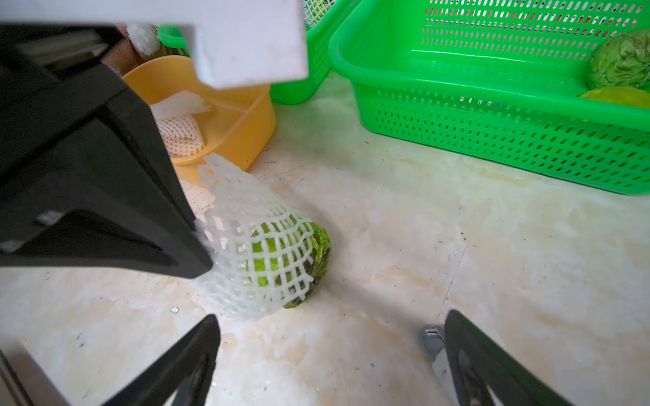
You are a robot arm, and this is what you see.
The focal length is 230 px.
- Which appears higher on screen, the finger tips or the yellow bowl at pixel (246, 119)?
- The yellow bowl at pixel (246, 119)
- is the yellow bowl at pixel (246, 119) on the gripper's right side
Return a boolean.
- False
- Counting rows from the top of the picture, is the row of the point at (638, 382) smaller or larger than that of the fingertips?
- Larger
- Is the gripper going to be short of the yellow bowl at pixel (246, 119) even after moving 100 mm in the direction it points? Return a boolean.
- True
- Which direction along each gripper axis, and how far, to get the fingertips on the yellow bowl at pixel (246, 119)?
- Left 93 mm / up 49 mm / forward 202 mm
